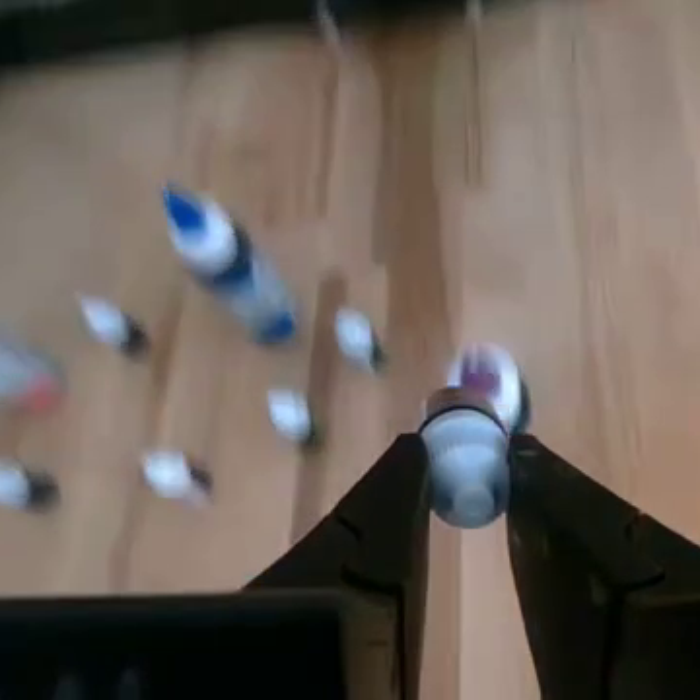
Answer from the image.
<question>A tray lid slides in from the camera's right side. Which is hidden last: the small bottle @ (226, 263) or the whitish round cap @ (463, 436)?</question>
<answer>the small bottle</answer>
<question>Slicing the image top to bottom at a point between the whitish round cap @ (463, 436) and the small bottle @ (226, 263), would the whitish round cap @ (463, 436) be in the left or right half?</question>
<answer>right</answer>
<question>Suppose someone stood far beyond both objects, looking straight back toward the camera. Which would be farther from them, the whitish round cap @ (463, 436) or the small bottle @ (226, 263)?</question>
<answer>the whitish round cap</answer>
